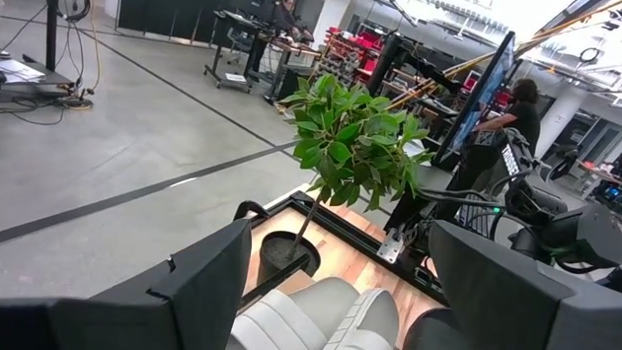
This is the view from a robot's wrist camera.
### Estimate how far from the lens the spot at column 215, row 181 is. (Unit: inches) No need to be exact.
84

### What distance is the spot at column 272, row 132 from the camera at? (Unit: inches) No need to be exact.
121

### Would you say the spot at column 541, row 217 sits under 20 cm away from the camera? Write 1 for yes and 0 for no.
0

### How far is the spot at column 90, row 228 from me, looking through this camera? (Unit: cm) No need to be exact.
150

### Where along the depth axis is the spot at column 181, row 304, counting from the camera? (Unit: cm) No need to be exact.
6

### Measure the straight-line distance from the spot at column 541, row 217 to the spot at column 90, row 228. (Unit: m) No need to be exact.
1.74

